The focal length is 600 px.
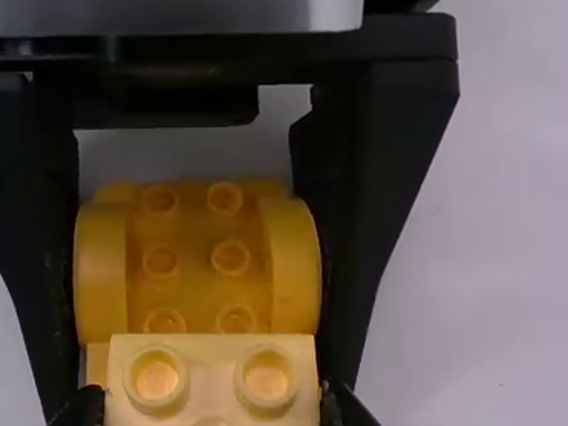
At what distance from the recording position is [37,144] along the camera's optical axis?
0.105m

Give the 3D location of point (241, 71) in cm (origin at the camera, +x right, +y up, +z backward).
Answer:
(-0.9, 2.8, -12.0)

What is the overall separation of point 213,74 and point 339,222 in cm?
3.9

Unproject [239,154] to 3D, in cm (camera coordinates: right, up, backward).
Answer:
(-1.4, 1.9, -18.8)

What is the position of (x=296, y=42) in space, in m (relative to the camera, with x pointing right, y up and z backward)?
(0.002, 0.032, -0.112)

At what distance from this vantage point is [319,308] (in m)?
0.116

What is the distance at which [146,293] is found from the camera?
0.111 m

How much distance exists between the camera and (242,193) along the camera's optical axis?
0.394ft

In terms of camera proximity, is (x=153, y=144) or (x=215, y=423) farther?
(x=153, y=144)

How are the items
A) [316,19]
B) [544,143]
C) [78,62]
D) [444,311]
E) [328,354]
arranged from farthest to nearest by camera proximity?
[544,143] > [444,311] > [328,354] > [78,62] > [316,19]

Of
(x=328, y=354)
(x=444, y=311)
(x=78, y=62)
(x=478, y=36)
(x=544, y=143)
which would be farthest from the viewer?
(x=478, y=36)

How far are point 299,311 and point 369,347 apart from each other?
2.23 inches

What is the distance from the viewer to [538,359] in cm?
16.9

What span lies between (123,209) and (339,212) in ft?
0.142

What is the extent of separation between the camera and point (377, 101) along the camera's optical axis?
0.373ft

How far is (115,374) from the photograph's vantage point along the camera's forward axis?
0.088 metres

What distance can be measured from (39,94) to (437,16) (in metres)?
0.076

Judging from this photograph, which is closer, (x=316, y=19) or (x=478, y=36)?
(x=316, y=19)

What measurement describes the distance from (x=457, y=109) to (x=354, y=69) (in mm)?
102

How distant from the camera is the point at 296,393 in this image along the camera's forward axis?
0.293ft

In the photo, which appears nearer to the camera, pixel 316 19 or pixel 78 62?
pixel 316 19

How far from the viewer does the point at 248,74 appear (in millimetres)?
121

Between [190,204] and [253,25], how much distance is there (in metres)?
0.045
